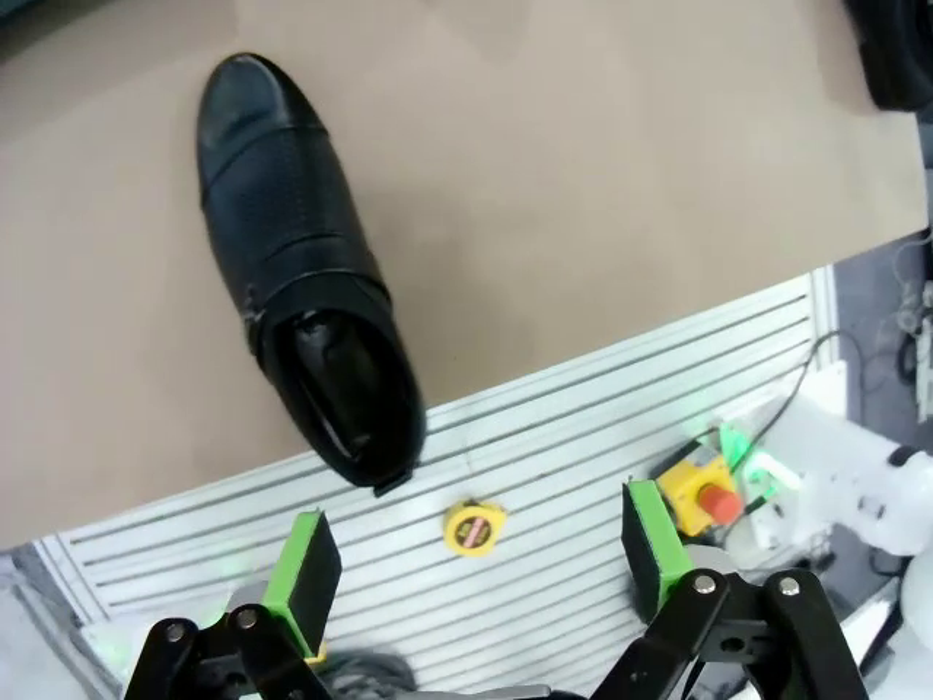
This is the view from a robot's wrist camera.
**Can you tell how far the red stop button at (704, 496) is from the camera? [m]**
Around 0.525 meters.

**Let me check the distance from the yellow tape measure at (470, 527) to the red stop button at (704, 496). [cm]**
Around 25.7 centimeters.

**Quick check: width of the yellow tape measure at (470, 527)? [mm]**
Around 61 millimeters.

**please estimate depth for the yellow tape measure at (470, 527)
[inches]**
Around 20.9 inches.

